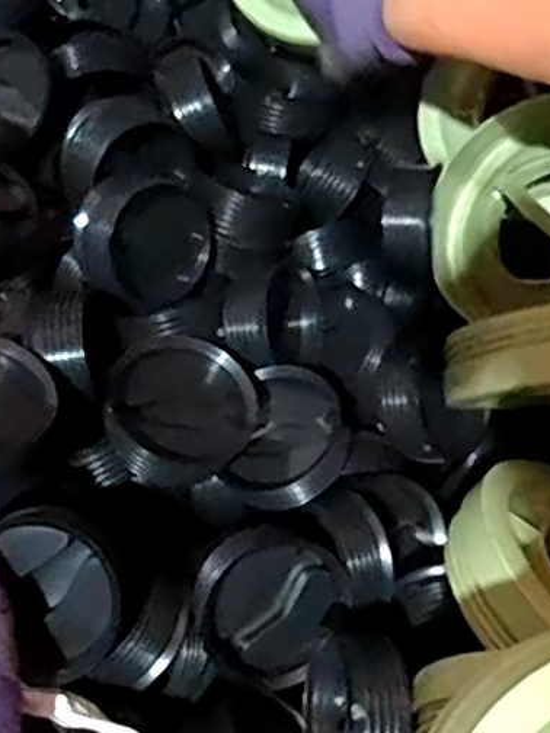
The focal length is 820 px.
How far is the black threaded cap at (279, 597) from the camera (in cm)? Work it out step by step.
Edges: (299, 535), (228, 666)
Actual size ≈ 6.9 cm
Size in pixels = √((299 − 228)² + (666 − 535)²) = 149 px
Distance = focal length × actual size / size in pixels = 820 × 6.9 / 149 = 38.0 cm
